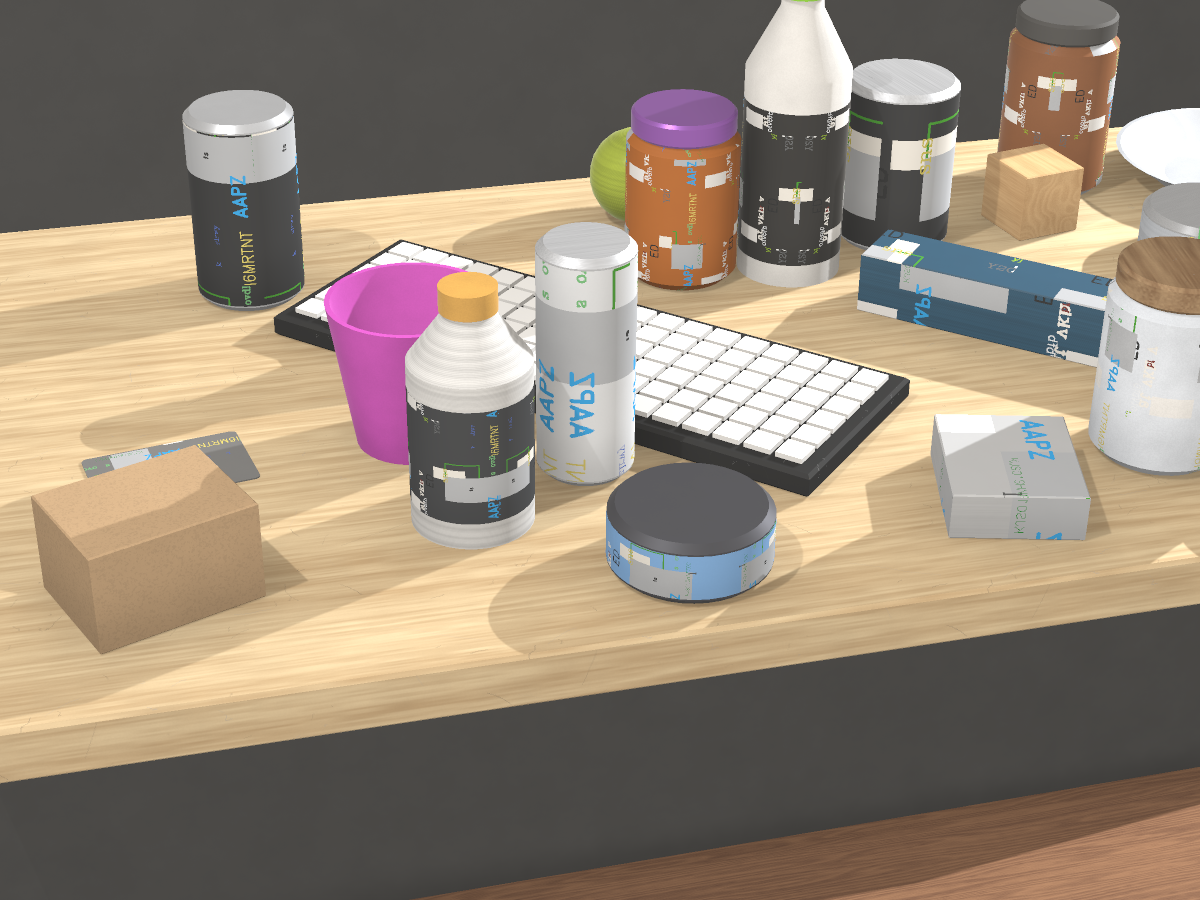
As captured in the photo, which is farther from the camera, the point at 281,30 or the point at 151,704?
the point at 281,30

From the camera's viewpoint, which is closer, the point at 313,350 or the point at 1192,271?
the point at 1192,271

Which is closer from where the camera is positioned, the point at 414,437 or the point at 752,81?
the point at 414,437

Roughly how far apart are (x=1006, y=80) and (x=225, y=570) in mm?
706

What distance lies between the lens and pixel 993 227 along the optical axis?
4.740ft

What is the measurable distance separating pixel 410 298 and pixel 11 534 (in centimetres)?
25.2

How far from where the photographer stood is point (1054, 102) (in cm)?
144.7

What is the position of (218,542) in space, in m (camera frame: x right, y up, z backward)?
(-0.182, -0.044, -1.028)

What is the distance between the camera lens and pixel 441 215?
4.769 ft

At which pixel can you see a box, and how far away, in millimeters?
(984,295), 1288 millimeters

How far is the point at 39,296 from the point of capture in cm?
134.3

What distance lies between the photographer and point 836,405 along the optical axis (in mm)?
1196

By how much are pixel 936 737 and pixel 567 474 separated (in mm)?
1050

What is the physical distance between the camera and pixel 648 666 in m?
1.04

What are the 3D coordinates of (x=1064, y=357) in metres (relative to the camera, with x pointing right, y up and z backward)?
(0.276, 0.055, -1.280)

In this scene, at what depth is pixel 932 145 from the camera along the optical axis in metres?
1.37

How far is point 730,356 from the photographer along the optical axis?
1.25m

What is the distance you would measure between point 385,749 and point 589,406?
88.5 centimetres
